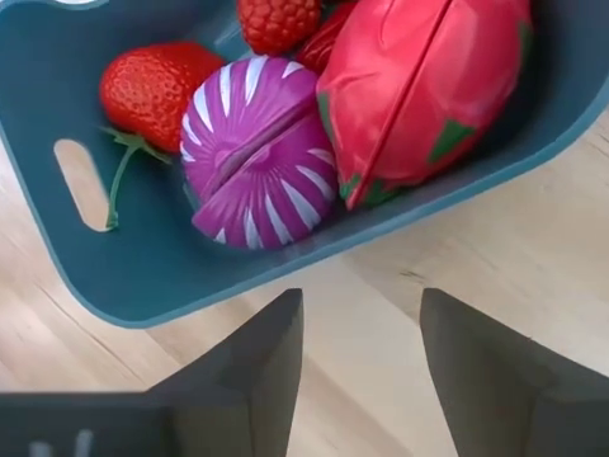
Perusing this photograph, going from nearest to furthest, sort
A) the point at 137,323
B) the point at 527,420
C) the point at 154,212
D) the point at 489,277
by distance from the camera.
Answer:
the point at 527,420, the point at 137,323, the point at 489,277, the point at 154,212

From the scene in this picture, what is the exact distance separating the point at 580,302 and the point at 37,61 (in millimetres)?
190

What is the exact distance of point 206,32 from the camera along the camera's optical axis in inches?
6.21

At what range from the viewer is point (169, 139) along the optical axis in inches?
5.58

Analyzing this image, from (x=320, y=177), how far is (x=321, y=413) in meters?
0.11

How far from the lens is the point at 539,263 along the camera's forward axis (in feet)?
0.42

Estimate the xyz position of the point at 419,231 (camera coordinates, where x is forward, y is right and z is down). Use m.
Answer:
(0.143, 0.041, 0.001)

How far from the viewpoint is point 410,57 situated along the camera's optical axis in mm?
88

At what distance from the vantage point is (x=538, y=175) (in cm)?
12.6

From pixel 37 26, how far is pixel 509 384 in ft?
0.53

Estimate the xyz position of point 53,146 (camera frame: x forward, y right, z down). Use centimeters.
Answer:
(13.8, -8.1, -2.7)

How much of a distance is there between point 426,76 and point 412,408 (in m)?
0.12

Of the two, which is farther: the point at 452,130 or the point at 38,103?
the point at 38,103

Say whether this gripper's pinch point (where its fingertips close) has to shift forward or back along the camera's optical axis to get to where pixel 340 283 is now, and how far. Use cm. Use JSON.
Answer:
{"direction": "forward", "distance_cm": 5.0}

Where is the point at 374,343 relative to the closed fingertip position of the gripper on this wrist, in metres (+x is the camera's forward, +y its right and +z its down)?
(0.047, 0.010, 0.025)

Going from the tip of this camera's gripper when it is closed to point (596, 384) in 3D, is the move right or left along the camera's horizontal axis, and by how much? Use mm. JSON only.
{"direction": "right", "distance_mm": 25}

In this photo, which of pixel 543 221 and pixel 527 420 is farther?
pixel 543 221

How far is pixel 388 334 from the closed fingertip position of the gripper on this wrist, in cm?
5.1

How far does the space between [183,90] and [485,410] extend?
0.415ft

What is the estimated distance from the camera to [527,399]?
58mm

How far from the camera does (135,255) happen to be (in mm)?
142

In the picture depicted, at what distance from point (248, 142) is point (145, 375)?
0.491 feet

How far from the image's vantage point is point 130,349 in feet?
0.68

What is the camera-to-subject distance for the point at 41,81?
0.14 m

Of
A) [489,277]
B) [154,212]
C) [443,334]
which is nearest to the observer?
[443,334]

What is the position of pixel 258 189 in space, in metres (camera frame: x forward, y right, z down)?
(0.113, -0.012, -0.010)

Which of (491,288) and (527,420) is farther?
(491,288)
